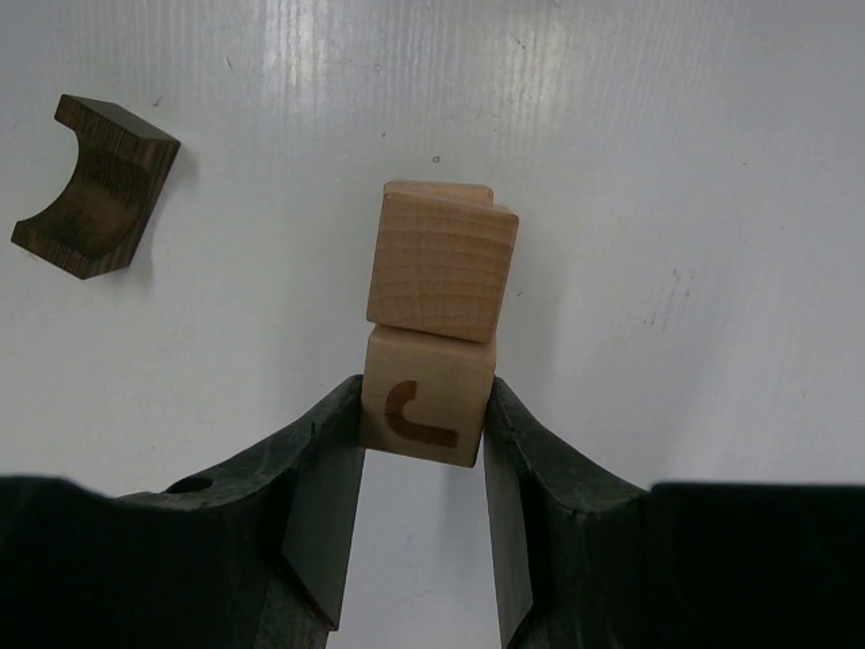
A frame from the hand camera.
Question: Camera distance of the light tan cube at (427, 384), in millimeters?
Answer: 123 millimeters

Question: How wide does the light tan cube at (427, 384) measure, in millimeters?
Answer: 29 millimeters

